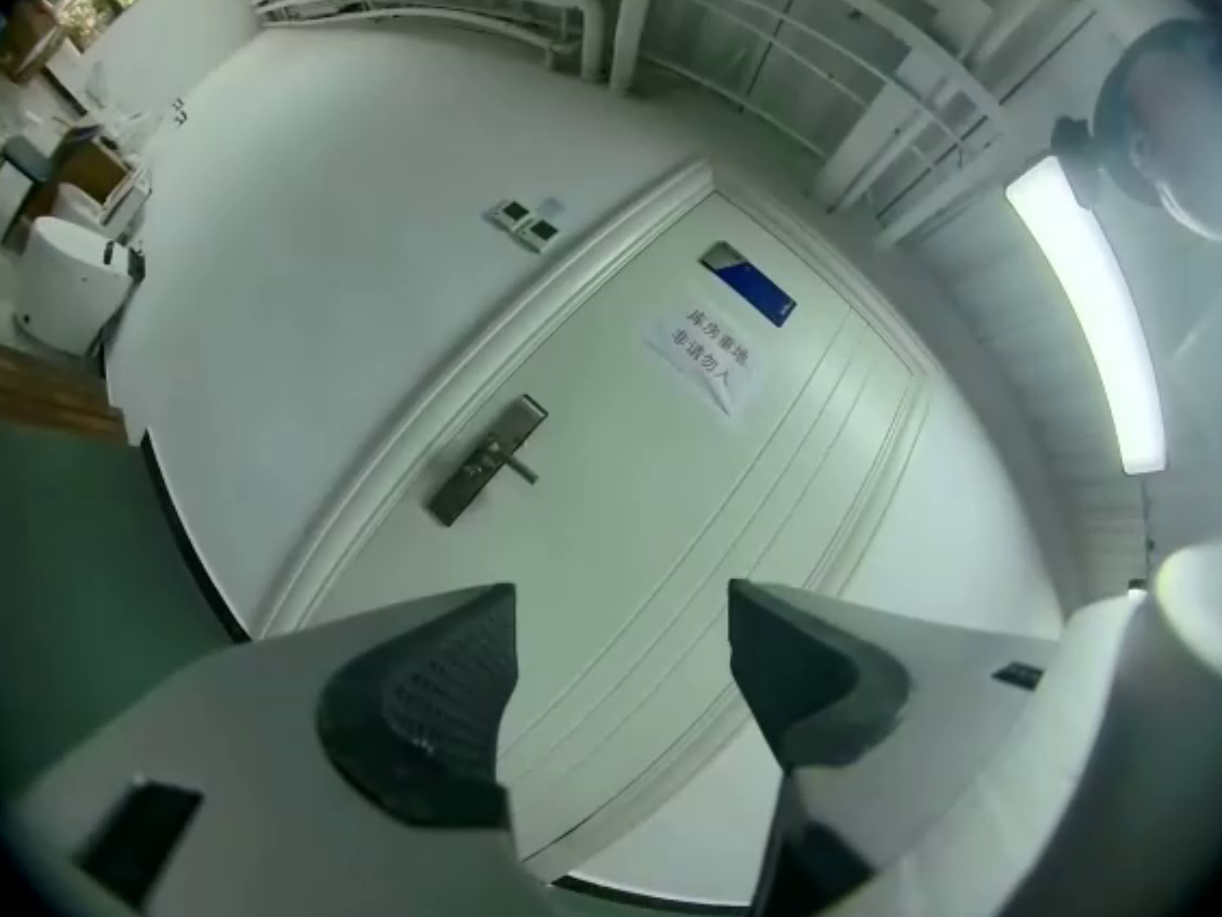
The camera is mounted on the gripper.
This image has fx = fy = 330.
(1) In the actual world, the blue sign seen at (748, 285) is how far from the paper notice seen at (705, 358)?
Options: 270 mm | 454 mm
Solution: 270 mm
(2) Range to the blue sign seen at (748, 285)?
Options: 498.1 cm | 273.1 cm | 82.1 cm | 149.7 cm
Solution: 82.1 cm
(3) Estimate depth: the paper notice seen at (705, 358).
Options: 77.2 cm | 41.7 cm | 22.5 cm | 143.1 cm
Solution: 77.2 cm
